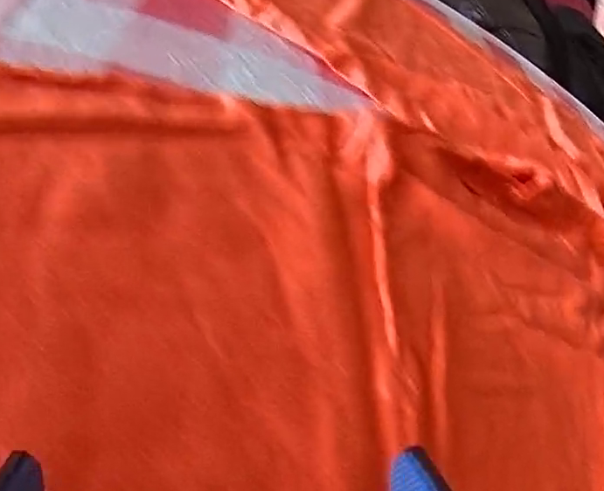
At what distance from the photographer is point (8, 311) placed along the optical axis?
151mm

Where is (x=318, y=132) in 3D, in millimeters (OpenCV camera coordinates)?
(9, -57, 269)

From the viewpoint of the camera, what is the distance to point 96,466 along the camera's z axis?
0.138 m

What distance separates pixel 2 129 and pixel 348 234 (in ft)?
0.503

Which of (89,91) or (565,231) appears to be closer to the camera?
(89,91)

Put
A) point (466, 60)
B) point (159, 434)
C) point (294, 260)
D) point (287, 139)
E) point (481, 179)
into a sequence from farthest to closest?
1. point (466, 60)
2. point (481, 179)
3. point (287, 139)
4. point (294, 260)
5. point (159, 434)

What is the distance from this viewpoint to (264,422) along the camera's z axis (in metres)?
0.172

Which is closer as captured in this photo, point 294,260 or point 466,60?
point 294,260

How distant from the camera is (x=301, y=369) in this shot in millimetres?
190

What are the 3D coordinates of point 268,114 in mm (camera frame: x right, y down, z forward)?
(-15, -65, 262)

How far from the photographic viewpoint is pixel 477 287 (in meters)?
0.266

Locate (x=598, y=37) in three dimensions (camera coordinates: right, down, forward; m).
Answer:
(0.589, -0.422, 0.893)

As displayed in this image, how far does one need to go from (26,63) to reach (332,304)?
17.4cm

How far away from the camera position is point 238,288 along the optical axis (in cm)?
19.8

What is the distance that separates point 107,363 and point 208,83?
0.525 ft

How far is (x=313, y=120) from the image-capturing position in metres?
0.273

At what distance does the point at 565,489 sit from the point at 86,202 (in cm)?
25.0

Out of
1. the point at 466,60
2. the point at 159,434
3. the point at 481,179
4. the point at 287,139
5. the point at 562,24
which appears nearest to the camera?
the point at 159,434

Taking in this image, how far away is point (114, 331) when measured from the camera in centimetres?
16.6

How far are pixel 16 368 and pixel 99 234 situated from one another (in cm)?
5.9

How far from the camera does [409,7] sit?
497mm

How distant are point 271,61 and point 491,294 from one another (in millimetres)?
177

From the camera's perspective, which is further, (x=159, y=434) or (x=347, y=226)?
(x=347, y=226)
